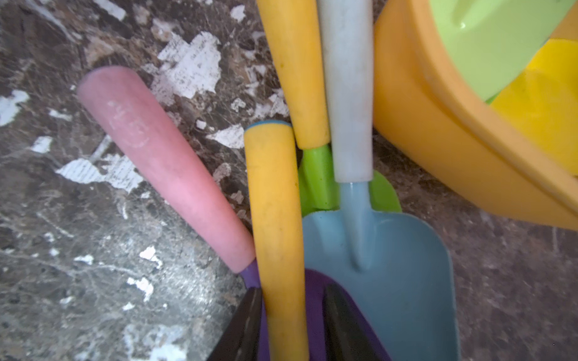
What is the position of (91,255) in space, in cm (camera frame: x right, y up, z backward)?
(-10.0, -3.5, -10.6)

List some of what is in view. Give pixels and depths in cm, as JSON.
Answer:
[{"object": "yellow-handled shovel", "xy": [277, 203], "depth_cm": 8.8}]

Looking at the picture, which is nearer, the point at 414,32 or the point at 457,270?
the point at 414,32

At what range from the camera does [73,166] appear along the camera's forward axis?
0.107 meters

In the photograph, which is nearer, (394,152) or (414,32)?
(414,32)

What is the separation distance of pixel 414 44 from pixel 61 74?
0.163m

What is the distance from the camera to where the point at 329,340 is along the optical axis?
76mm

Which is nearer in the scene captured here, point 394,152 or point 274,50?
point 274,50

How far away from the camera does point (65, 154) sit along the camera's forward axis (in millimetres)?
106

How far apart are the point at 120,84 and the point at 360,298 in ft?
0.456

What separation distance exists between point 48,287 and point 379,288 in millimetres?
161

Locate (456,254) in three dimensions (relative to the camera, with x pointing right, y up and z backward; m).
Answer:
(0.106, -0.044, -0.132)

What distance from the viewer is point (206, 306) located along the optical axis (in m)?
0.111

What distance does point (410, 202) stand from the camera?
130 millimetres

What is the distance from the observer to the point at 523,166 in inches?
2.64

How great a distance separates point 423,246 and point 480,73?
0.088 meters

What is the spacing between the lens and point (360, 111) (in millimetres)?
94

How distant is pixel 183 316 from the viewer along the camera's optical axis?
110 mm
